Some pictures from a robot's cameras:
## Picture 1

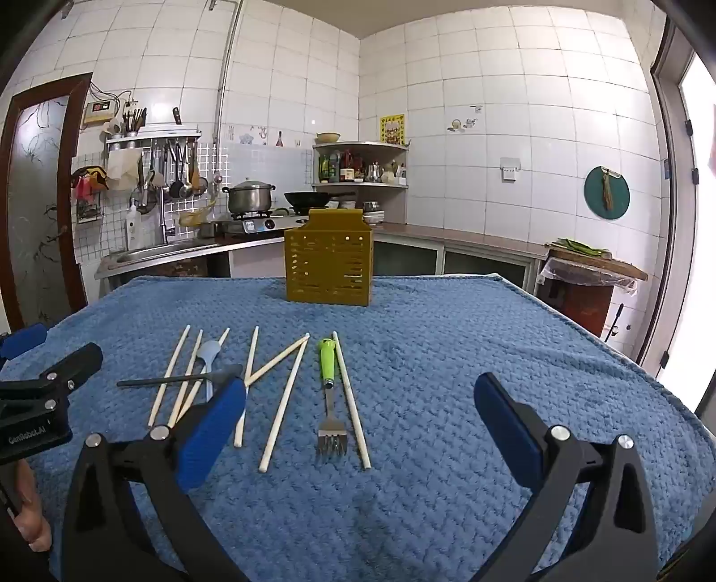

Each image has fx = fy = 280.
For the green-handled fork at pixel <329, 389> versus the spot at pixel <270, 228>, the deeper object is the spot at pixel <270, 228>.
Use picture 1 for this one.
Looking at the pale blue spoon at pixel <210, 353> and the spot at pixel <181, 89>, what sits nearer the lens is the pale blue spoon at pixel <210, 353>.
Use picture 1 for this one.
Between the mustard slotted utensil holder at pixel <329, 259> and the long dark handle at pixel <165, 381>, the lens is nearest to the long dark handle.
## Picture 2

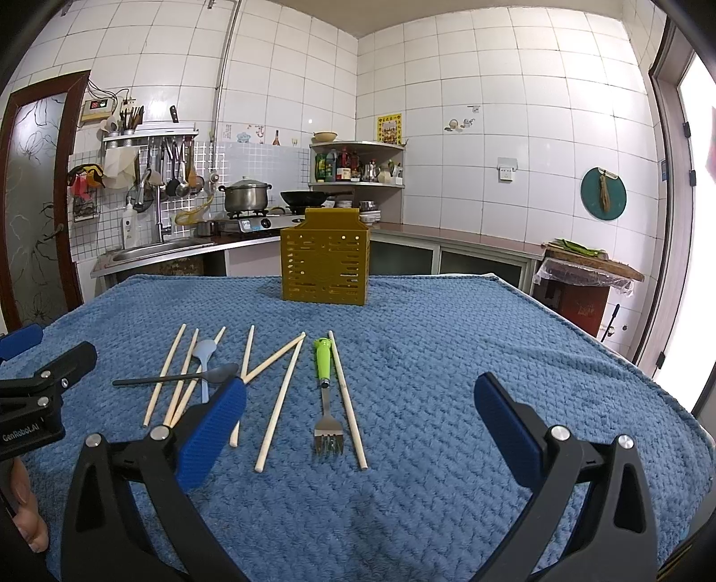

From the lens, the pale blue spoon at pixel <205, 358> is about 11.0 inches away.
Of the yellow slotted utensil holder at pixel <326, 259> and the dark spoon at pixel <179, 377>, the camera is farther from the yellow slotted utensil holder.
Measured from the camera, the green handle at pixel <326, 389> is 10.2 inches away.
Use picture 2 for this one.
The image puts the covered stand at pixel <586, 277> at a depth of 39.7 inches.
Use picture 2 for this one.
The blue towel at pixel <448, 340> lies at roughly 14.2 inches from the camera.
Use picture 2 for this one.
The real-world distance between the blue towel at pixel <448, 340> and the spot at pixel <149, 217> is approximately 63.9 inches.
